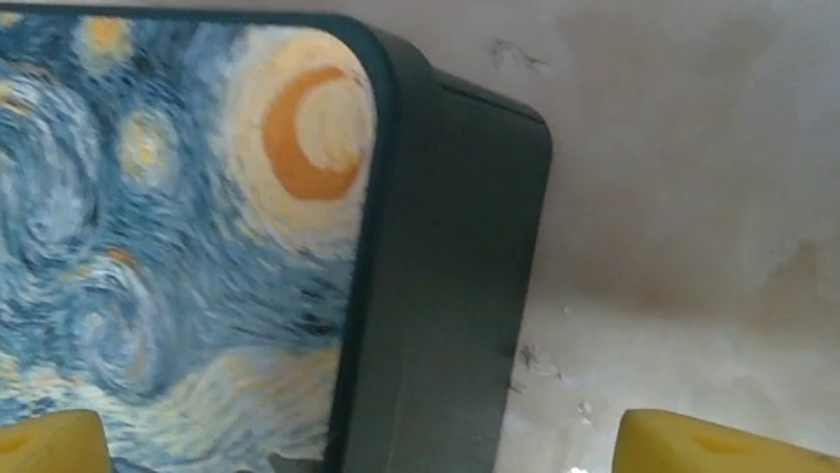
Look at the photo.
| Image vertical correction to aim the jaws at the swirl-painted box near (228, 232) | up |
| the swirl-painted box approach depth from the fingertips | 26 mm |
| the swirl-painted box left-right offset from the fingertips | left by 21 mm |
